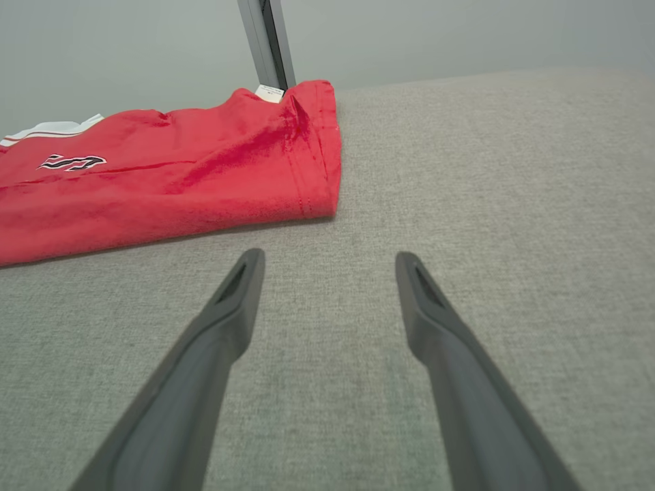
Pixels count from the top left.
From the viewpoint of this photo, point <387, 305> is 6 in away.
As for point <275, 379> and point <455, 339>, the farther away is point <275, 379>.
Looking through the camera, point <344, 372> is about 5 in away.
